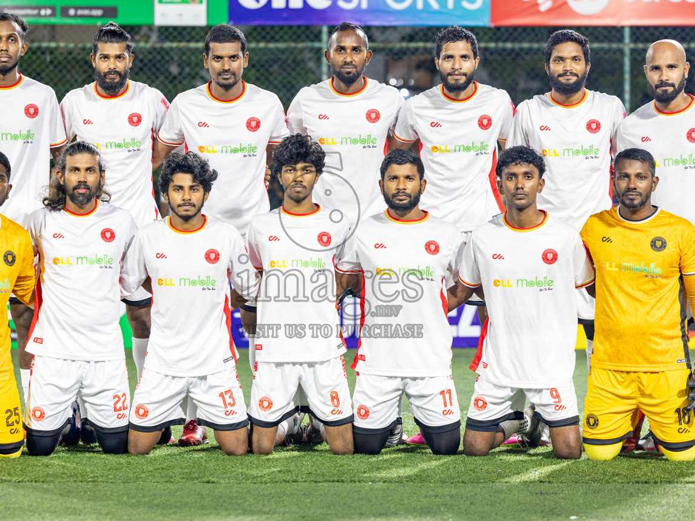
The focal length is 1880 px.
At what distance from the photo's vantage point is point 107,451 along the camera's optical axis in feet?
31.9

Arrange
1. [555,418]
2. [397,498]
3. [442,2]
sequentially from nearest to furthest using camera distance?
[397,498], [555,418], [442,2]

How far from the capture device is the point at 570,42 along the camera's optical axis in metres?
10.6

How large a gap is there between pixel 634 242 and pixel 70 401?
3.02 m

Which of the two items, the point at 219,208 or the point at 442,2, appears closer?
the point at 219,208

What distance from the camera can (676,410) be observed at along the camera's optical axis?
31.2 ft

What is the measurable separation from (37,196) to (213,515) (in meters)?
3.98

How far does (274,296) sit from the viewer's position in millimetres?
9827

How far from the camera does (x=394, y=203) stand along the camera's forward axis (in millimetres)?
9688

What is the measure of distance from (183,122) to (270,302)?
1771 millimetres

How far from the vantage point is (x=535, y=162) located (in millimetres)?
9529

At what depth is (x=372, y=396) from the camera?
383 inches

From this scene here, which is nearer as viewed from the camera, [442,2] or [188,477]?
[188,477]

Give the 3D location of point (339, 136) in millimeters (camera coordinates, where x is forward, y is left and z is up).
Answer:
(11158, 47, 739)

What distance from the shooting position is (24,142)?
35.8 feet

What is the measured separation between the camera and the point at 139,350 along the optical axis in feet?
36.0

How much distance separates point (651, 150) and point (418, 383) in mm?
1967

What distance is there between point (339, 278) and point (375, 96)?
1.68m

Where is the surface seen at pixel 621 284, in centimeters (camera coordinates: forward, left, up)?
(960, -140, -12)

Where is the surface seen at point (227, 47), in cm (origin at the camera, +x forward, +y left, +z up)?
(1085, 69, 123)

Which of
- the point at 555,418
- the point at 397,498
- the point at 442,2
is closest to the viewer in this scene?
the point at 397,498

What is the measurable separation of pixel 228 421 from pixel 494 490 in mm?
1958

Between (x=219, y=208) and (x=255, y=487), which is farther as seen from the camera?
(x=219, y=208)
